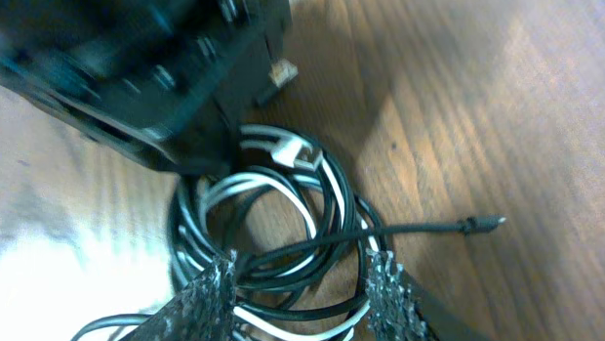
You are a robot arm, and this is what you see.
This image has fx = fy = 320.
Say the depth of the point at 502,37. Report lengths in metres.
0.241m
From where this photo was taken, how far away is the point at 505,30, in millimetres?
243mm
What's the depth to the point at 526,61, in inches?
9.3in
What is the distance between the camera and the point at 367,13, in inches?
9.5in
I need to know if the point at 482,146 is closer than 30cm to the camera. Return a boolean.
True
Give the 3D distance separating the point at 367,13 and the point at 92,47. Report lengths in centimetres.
21.3cm
